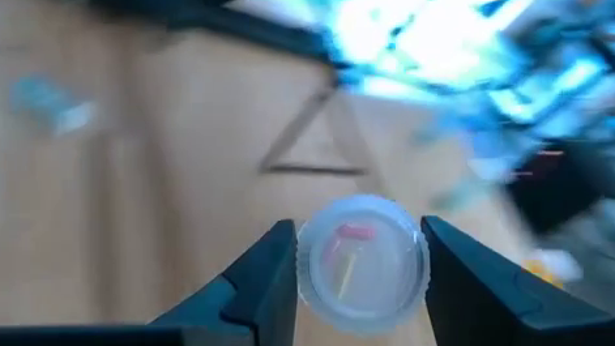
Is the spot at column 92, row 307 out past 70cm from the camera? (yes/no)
No.
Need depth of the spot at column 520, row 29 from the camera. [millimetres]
3411mm.
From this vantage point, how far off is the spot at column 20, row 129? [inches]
15.6in.
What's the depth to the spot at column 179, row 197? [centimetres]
44.3cm.
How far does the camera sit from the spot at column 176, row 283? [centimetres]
38.7cm.
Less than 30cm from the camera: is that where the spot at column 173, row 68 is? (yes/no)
No.
